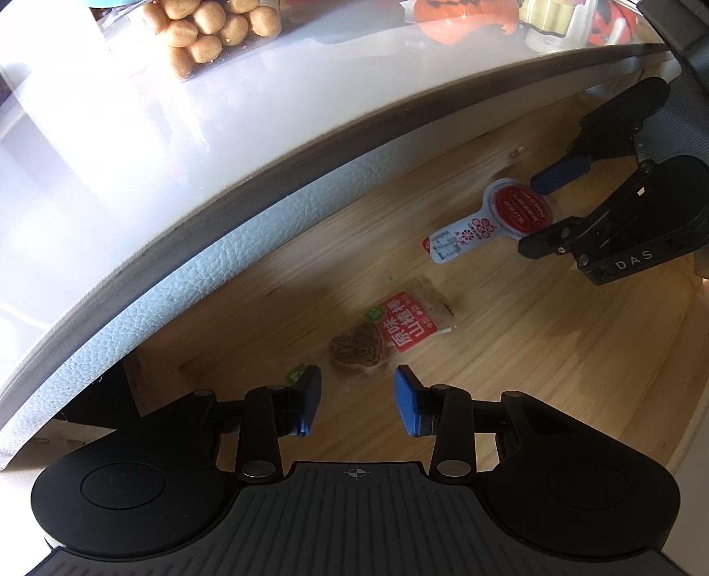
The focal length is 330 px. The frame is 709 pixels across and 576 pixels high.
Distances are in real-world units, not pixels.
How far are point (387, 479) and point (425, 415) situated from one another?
4.4cm

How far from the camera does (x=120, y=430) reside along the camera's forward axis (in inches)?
2.42

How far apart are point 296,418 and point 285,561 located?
6.3 centimetres

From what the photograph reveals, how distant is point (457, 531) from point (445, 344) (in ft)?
0.410

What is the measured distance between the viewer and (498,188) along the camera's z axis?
19.3cm

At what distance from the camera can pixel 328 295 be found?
17.1cm

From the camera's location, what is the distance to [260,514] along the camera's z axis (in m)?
0.047

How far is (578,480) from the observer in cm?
4.7

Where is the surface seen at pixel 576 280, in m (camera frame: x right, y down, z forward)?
(0.137, -0.006, 0.175)

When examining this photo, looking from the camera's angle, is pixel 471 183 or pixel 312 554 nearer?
pixel 312 554

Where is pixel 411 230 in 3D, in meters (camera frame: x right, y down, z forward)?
(0.031, -0.034, 0.185)

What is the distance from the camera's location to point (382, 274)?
0.576 feet

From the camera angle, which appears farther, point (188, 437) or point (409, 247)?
point (409, 247)

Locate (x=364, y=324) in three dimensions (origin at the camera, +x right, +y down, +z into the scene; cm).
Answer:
(0.4, 1.7, 16.4)

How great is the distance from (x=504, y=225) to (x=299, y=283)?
4.84 inches

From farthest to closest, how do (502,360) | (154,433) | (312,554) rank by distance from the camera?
(502,360)
(154,433)
(312,554)

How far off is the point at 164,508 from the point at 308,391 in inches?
2.70

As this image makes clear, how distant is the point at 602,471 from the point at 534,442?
0.062 feet

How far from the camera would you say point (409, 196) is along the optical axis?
0.192 m

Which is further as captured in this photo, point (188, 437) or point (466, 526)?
point (188, 437)

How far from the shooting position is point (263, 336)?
16.4 cm

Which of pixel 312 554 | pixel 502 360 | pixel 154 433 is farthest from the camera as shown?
pixel 502 360

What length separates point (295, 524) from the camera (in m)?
0.045
